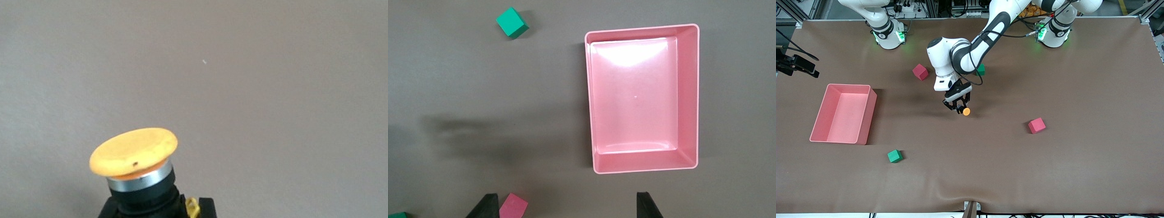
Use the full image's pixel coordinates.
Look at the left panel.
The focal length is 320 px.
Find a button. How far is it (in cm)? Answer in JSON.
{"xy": [134, 152], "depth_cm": 12.6}
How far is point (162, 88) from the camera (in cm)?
33.5
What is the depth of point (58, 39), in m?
0.358
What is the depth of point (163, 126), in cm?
31.7
